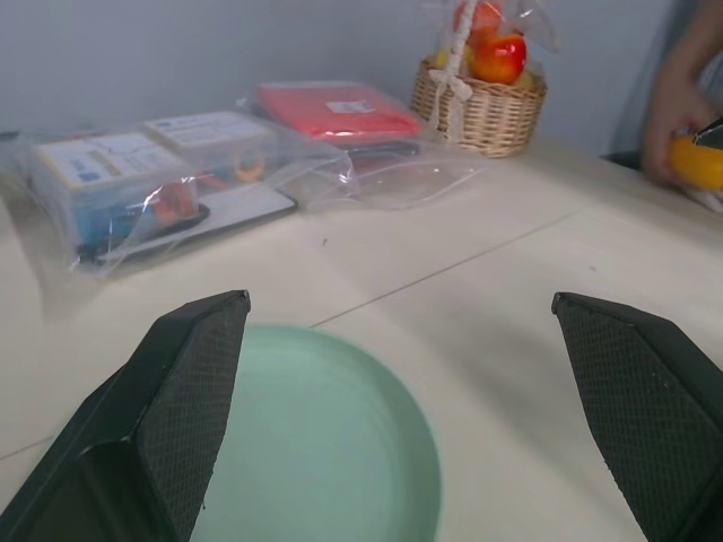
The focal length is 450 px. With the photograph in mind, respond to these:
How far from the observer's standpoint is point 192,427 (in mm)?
71

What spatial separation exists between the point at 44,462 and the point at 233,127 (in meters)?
0.48

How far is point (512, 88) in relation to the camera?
1.963ft

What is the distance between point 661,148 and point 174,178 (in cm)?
62.1

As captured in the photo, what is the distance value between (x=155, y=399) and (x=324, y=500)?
184 mm

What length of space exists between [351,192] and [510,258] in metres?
0.17

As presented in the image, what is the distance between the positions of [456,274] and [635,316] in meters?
0.32

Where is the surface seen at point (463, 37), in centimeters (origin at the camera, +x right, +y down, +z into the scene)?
(13.4, -30.5, 57.4)

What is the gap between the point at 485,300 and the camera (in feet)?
1.22

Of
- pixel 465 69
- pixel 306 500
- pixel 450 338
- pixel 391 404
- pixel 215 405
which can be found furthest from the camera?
pixel 465 69

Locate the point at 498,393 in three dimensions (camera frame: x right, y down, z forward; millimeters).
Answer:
(89, 79, 288)

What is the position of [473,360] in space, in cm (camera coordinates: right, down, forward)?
(7.9, 6.2, 31.1)

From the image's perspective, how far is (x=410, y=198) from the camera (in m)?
0.51

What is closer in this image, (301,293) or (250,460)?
(250,460)

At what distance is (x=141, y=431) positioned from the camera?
5.7cm

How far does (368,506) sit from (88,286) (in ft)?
0.88

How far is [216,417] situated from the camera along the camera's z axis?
3.21 inches

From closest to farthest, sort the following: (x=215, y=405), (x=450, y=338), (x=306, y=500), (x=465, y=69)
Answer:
(x=215, y=405) < (x=306, y=500) < (x=450, y=338) < (x=465, y=69)

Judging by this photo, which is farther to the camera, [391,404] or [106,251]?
[106,251]

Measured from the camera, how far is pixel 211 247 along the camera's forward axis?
39.7 cm

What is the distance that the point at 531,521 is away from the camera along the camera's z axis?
220 mm

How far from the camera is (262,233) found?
1.394 ft

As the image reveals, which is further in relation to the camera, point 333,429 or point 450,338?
point 450,338
